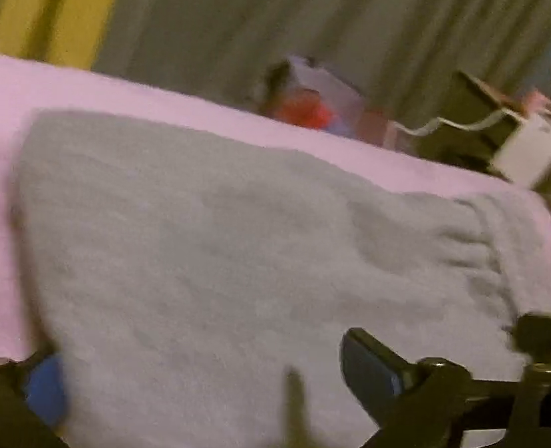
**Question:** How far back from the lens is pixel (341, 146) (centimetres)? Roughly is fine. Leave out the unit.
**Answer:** 51

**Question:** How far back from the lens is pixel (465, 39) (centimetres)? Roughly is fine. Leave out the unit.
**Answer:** 147

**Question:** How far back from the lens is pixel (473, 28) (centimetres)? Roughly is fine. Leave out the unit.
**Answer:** 145

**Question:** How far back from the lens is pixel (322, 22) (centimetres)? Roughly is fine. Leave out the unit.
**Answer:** 127

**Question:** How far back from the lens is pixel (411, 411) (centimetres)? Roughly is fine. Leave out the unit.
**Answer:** 8

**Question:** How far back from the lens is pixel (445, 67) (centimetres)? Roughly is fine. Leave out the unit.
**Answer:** 153

